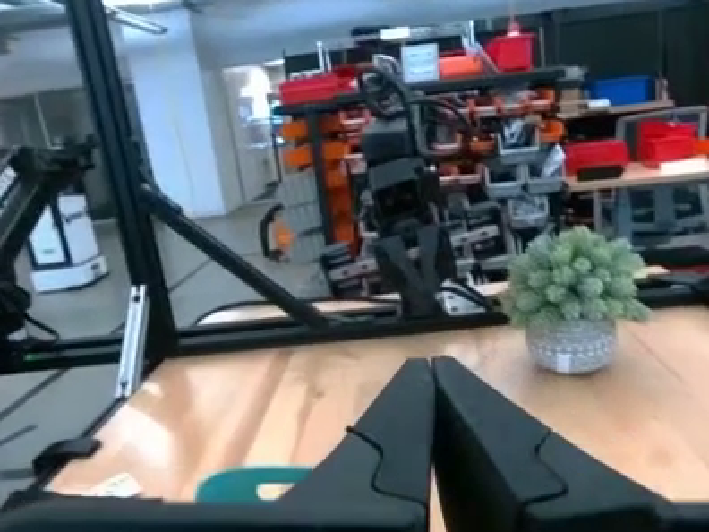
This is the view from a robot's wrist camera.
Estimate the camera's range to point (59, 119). ~4.50 metres
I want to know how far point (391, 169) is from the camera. ~0.56 metres
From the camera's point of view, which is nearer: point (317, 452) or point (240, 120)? point (317, 452)
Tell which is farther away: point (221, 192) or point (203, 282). point (221, 192)
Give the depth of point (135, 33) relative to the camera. ~4.69 metres
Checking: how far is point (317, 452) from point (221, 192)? ~4.62 metres
